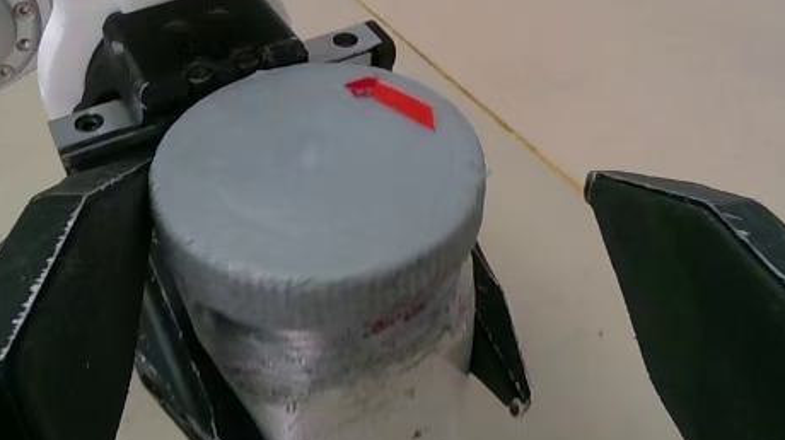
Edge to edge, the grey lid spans 4.4 cm.
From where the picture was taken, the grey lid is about 8.8 cm away.
